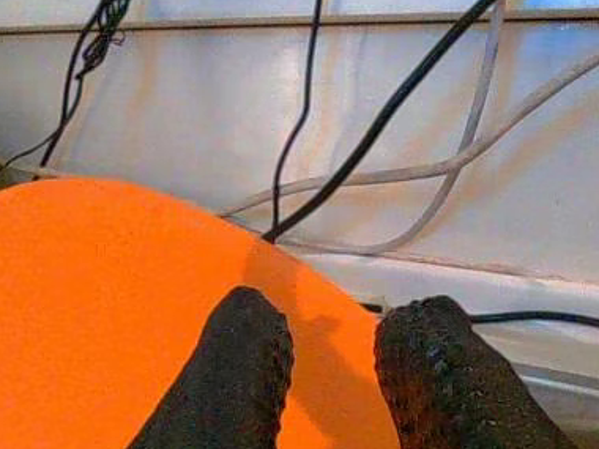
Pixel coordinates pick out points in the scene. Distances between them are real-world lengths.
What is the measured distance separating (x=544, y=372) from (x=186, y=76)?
0.33 meters

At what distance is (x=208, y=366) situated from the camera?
7.8 centimetres

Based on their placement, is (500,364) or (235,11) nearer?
(500,364)

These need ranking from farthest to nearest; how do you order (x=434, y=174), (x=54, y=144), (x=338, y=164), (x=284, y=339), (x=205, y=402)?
(x=54, y=144) → (x=338, y=164) → (x=434, y=174) → (x=284, y=339) → (x=205, y=402)

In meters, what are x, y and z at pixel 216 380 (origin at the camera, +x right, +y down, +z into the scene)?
(-0.010, 0.019, 0.074)

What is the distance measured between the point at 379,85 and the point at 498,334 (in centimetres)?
18.2

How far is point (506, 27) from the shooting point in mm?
387

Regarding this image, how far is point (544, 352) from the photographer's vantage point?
14.90 inches

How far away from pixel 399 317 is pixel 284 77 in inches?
14.92

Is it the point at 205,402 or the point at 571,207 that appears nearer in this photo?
the point at 205,402

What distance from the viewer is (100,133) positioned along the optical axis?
0.54 metres

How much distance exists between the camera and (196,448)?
0.06m

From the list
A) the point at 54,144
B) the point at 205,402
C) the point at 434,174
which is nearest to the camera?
the point at 205,402

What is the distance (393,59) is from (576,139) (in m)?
0.13

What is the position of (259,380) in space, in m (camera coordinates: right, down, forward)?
(-0.005, 0.020, 0.077)

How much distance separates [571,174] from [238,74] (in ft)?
0.79

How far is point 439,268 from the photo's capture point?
1.418ft

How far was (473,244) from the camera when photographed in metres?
0.43

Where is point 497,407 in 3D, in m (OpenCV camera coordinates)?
(0.023, 0.021, 0.070)

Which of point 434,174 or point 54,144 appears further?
point 54,144

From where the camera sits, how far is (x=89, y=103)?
0.54 m

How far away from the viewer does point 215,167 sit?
0.50 meters

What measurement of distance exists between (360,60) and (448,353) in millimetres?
374
